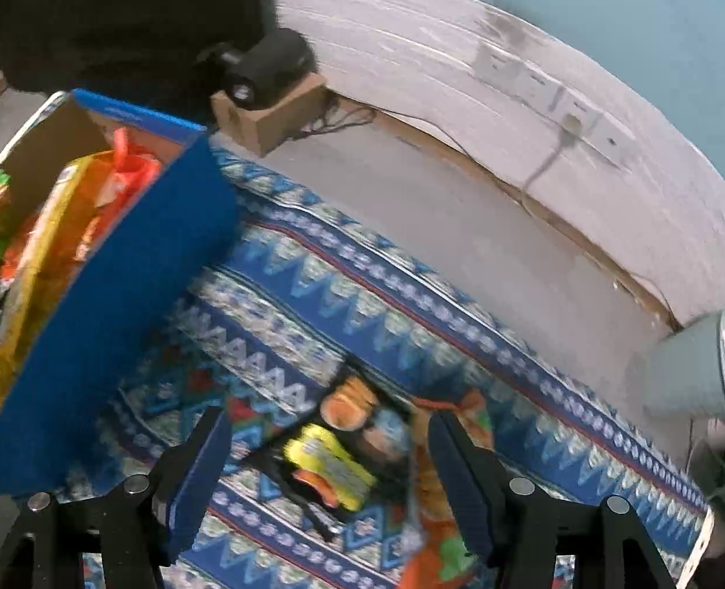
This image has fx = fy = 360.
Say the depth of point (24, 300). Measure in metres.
approximately 0.159 m
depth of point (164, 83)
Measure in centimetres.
approximately 58.6 cm
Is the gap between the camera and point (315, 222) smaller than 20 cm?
nope
